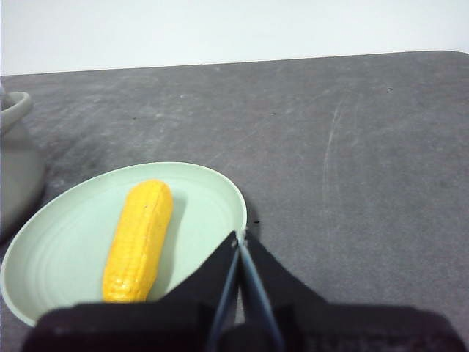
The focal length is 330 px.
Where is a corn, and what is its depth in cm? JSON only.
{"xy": [130, 269], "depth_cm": 23.4}
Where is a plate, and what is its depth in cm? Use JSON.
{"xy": [54, 262], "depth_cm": 28.8}
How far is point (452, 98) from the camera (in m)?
0.500
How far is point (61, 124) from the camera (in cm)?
55.7
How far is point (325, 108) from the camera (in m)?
0.515
